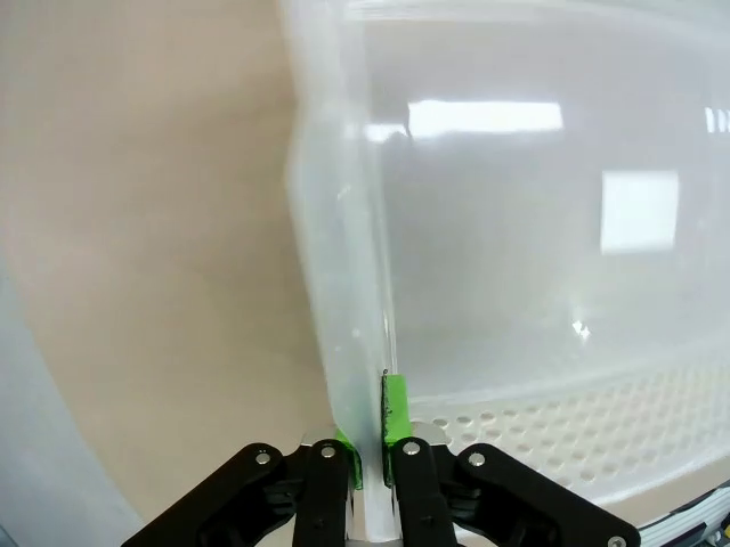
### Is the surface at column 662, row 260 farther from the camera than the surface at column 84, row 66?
Yes.

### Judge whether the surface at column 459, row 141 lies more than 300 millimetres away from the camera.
No.

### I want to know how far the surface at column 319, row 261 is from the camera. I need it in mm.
Approx. 174 millimetres.

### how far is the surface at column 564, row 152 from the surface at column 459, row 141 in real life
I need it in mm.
Approx. 48 millimetres.

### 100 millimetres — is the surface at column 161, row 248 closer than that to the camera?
No.

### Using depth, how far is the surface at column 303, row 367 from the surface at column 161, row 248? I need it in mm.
Approx. 88 millimetres.

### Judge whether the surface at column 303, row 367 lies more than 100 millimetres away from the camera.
Yes.

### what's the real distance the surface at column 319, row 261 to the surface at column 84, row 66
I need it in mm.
Approx. 147 millimetres.

